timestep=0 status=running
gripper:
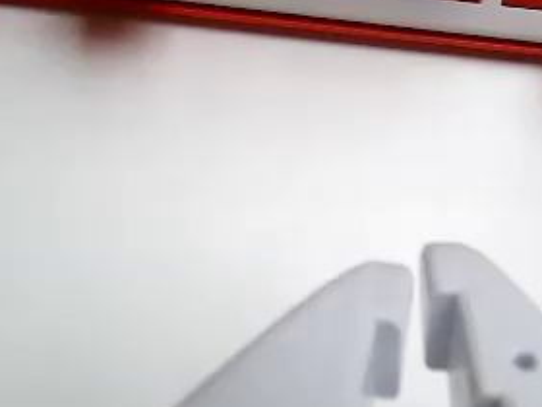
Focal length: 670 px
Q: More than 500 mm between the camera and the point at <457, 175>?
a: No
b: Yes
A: a
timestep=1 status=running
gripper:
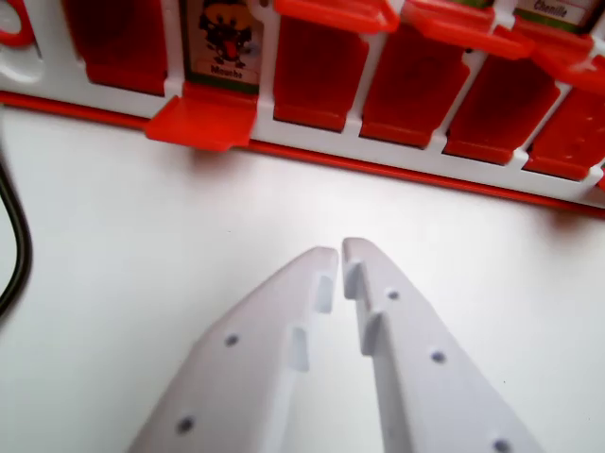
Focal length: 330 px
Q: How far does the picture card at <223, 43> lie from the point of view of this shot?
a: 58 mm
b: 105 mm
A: b
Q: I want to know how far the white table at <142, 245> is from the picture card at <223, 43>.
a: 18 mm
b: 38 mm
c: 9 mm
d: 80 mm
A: d
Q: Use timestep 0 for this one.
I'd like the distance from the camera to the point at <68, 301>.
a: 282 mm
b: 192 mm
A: b
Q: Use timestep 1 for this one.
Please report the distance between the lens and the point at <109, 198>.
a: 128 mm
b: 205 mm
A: a
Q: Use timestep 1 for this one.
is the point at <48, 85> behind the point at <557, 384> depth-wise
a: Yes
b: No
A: b
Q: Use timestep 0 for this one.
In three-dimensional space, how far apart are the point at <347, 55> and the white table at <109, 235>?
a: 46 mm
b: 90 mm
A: b
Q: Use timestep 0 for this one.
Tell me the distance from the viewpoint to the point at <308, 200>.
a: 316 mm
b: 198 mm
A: b
